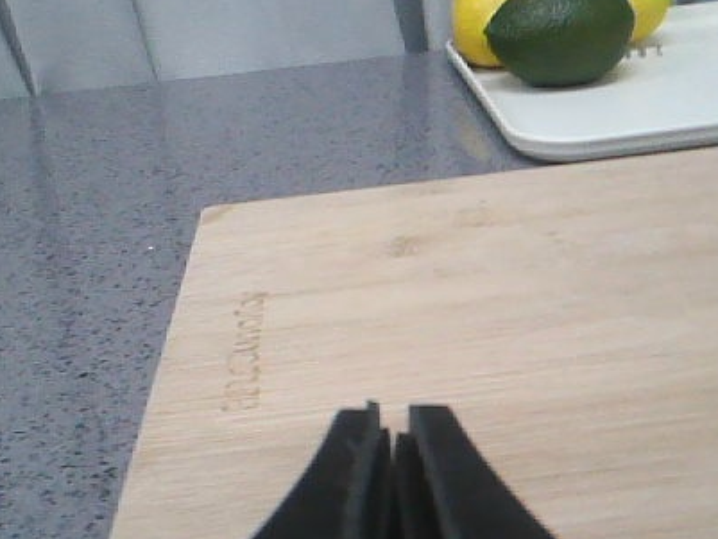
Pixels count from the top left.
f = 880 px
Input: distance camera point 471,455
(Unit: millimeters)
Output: 104 mm.
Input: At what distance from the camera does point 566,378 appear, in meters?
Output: 0.234 m.
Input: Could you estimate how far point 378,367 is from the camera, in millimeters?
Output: 247 mm.
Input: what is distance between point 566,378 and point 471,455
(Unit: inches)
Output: 5.4 in.
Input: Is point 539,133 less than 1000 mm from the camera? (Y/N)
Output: Y.
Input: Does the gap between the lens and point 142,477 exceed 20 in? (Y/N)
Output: N.
